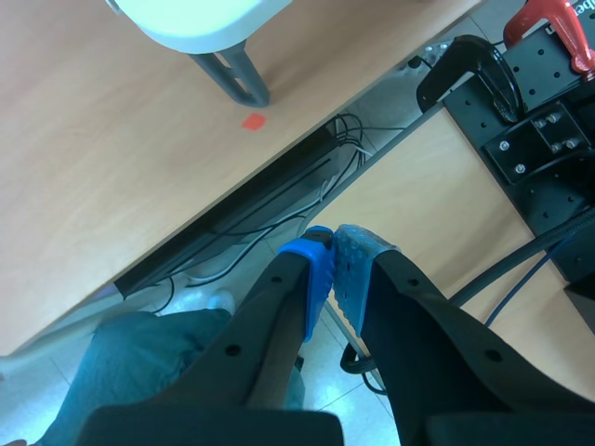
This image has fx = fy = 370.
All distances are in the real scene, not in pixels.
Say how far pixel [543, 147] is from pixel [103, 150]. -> 517 mm
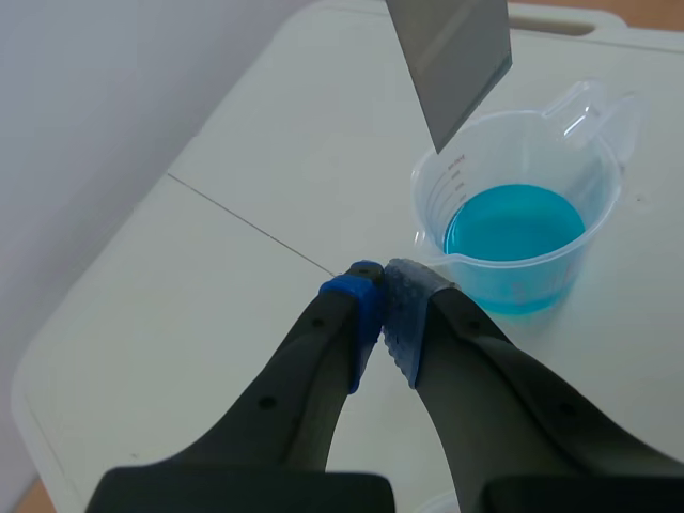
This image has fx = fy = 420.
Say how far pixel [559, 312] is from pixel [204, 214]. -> 313 mm
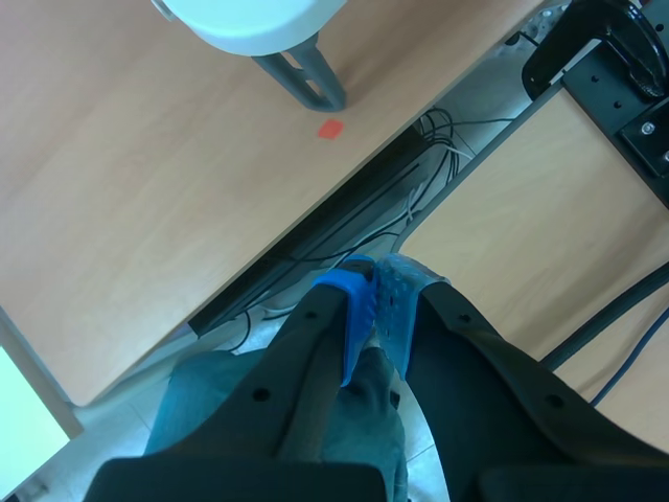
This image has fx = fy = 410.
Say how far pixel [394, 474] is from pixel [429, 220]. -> 488 mm
